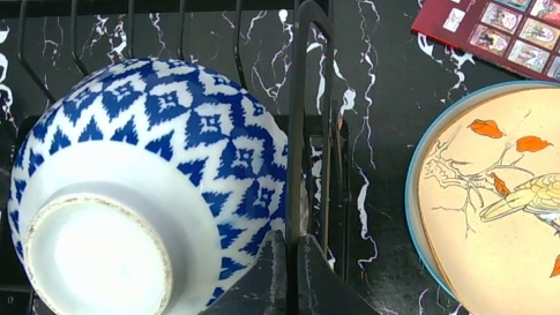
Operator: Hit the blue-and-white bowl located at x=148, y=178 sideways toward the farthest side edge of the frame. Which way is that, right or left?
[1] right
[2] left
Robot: 1
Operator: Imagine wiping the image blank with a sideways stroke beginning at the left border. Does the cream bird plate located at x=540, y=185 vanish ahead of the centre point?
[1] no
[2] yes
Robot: 1
